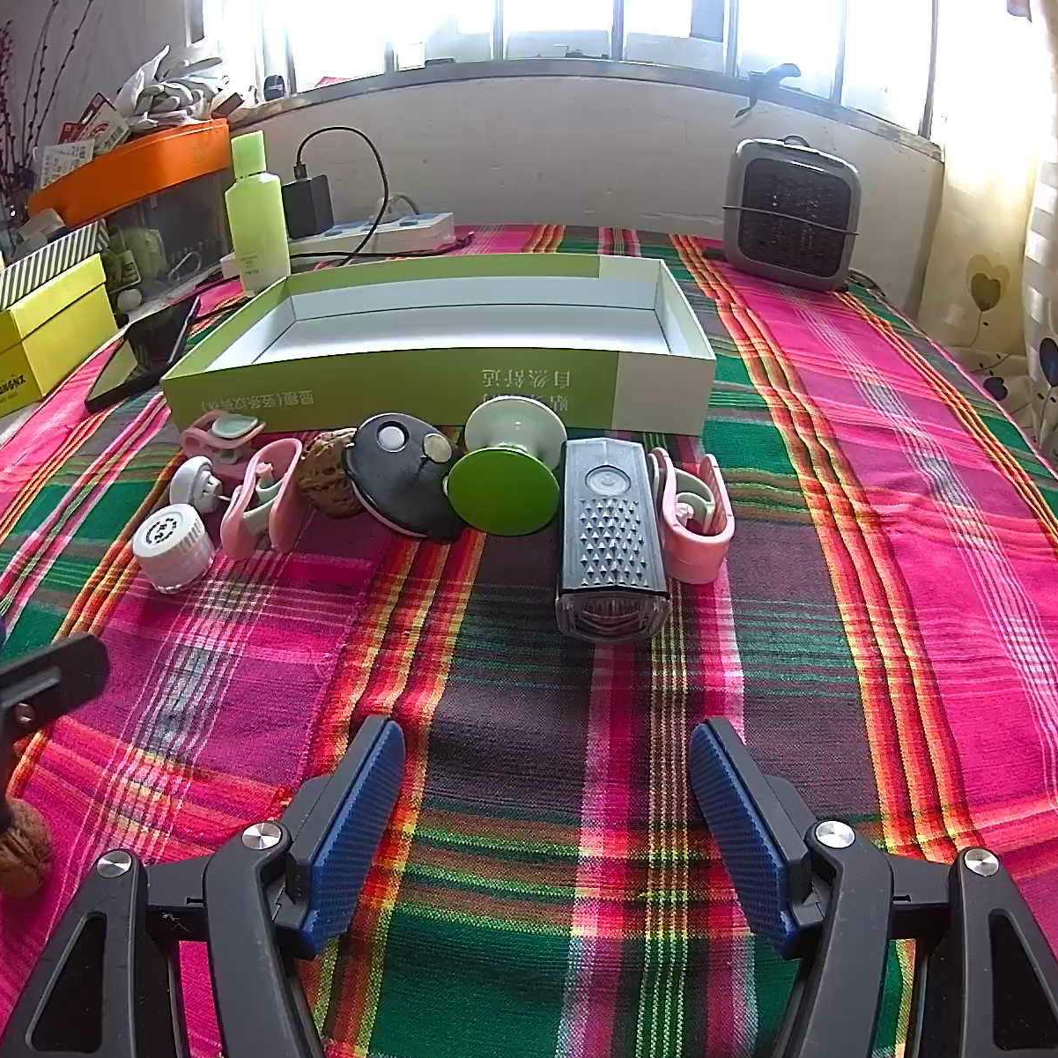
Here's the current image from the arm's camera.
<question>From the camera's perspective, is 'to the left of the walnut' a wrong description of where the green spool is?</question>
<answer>yes</answer>
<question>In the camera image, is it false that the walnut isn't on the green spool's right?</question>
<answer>no</answer>
